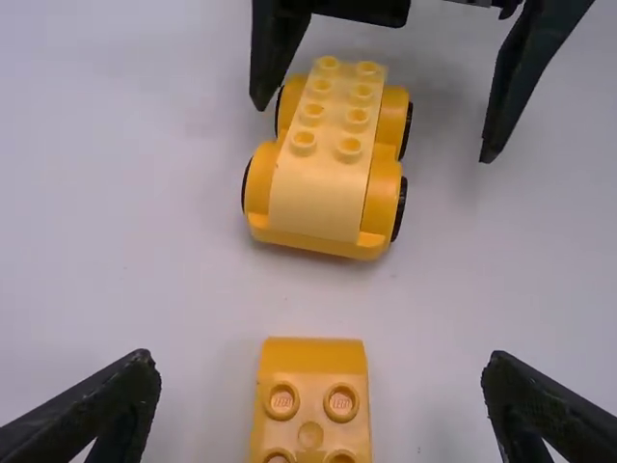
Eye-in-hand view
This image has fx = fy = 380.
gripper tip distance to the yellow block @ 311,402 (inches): 0.5
